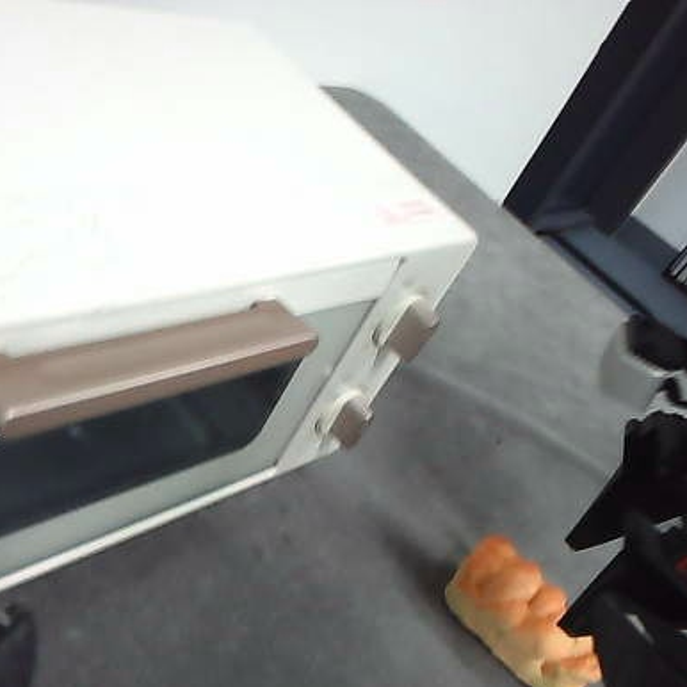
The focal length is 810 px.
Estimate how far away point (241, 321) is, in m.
0.305
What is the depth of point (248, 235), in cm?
32.6
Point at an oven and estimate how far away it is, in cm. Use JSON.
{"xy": [57, 214], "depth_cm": 28.2}
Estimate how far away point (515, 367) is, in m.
0.764
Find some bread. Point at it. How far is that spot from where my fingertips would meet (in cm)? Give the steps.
Where the fingertips would meet: pixel (324, 622), depth ≈ 12.3 cm
Bread: pixel (522, 614), depth ≈ 48.3 cm
Forward = object depth - fingertip depth = 48.3 - 12.3 = 36.0 cm
Right of the fingertips ≈ 12.1 cm
Down from the fingertips ≈ 8.2 cm
Distance = √(forward² + right² + down²) = √(36.0² + 12.1² + 8.2²) = 38.9 cm
